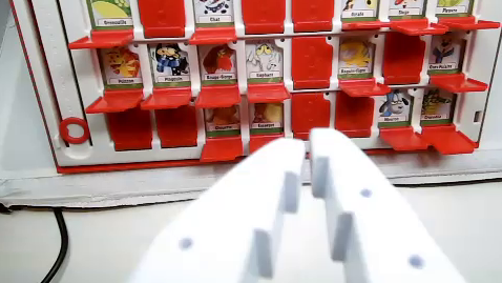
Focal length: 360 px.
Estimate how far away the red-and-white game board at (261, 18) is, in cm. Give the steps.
True size ≈ 31.2 cm
Edge pixels: (17, 18), (500, 18)
Size in pixels = 500 − 17 = 483 px
Depth = focal length × true size / size in pixels = 360 × 31.2 / 483 = 23.3 cm
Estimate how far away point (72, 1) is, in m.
0.224
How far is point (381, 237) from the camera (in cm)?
6.5
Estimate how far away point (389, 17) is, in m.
0.247
